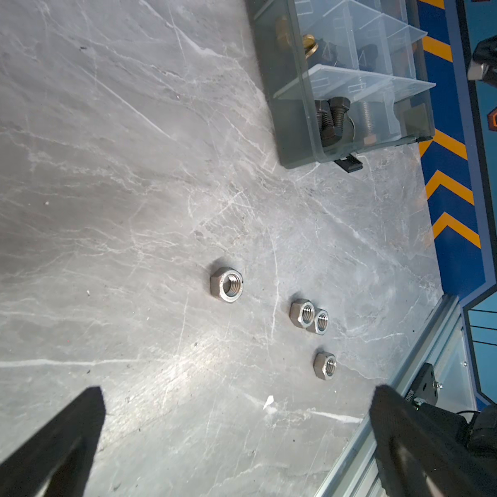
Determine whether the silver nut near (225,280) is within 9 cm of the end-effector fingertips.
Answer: nope
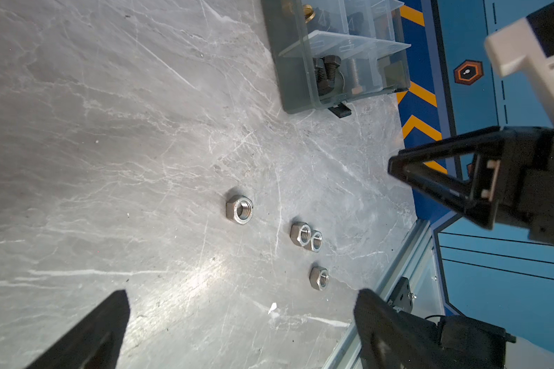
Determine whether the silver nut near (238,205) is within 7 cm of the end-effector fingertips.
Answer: nope
